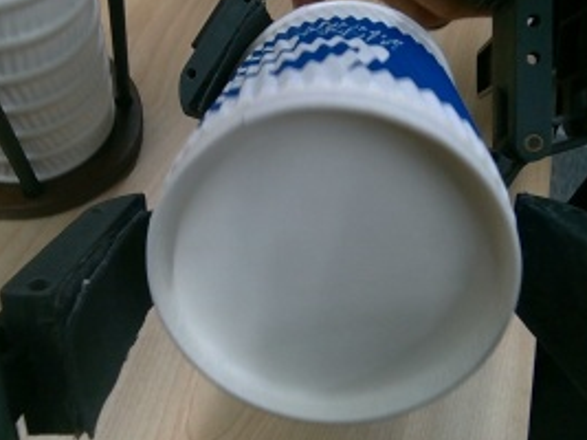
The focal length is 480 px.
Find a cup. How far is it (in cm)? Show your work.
Location: (333, 247)
Endpoints: (157, 303), (484, 147)
Size in the image = √((484 - 157)² + (303 - 147)²) = 362 px
Real size ≈ 5.3 cm
Depth = focal length · real size / size in the image = 480 · 5.3 / 362 = 7.0 cm
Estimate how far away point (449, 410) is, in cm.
20.1
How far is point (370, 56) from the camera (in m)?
0.07
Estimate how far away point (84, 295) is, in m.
0.07
